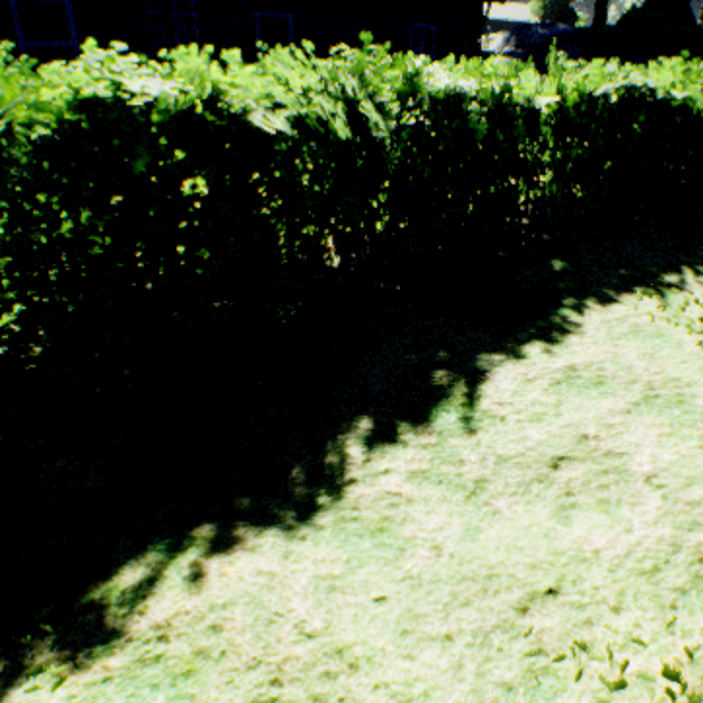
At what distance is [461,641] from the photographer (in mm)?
3384

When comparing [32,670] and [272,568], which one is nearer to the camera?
[32,670]

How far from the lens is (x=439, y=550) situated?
4015 mm

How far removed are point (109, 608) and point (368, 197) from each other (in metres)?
4.41

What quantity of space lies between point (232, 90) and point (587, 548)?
4.76 m

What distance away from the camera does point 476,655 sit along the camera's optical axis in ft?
10.8

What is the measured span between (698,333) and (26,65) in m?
6.65

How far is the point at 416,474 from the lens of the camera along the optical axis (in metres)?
4.69

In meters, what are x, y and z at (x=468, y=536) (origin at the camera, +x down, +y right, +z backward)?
(1.28, 0.83, -4.11)

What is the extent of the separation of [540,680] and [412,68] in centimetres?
554

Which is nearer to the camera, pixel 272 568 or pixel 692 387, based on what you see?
pixel 272 568

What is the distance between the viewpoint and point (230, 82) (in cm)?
521

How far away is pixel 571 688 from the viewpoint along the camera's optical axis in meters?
3.10

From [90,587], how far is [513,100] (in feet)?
21.6

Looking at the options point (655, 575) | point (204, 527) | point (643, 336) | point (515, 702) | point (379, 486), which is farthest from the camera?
point (643, 336)

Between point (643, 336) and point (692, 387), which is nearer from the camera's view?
point (692, 387)

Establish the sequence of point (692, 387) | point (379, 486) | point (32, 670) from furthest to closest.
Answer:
point (692, 387) → point (379, 486) → point (32, 670)

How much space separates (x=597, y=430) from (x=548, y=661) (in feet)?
7.18

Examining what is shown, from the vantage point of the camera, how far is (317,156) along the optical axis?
19.4 ft

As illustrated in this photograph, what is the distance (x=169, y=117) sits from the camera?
520cm

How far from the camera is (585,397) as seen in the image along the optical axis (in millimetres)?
5252

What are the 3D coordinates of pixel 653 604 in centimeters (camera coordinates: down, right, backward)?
(157, 187, -351)

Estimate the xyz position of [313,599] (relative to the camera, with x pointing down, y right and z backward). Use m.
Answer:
(1.47, -0.20, -3.66)
